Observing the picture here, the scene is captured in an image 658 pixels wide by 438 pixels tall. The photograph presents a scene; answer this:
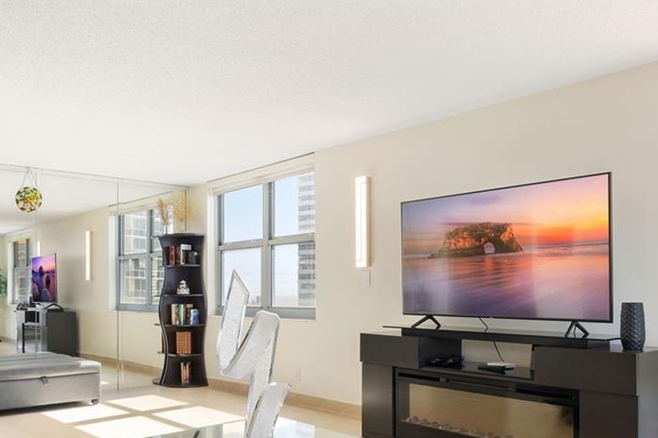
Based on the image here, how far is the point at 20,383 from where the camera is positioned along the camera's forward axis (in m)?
5.12

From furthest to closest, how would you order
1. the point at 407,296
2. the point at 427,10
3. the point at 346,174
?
the point at 346,174
the point at 407,296
the point at 427,10

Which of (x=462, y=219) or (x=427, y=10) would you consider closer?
(x=427, y=10)

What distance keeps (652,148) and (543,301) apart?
1.06 m

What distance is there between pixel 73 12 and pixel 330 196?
3119 millimetres

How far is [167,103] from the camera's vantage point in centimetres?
441

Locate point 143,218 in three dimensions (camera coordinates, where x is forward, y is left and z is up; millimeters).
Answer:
(7299, 2195, -17)

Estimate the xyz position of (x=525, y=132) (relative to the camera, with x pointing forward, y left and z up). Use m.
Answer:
(4.52, -1.29, 0.54)

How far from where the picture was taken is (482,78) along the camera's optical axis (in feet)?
13.7

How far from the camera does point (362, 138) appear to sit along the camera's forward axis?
5555 mm

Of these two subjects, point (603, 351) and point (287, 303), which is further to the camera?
point (287, 303)

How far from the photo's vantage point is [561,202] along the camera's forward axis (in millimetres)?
3952

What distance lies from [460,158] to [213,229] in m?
3.28

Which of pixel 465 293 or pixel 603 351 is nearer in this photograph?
pixel 603 351

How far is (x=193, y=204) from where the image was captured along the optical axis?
739 centimetres

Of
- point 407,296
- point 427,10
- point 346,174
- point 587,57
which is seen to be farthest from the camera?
point 346,174

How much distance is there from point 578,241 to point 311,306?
9.13ft

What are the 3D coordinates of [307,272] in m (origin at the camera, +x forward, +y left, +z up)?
(6.14, 0.24, -0.55)

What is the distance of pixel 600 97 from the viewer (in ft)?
13.8

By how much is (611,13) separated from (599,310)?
1561 mm

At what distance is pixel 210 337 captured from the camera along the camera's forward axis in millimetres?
6947

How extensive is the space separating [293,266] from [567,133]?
9.52 feet

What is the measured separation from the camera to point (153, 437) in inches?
110
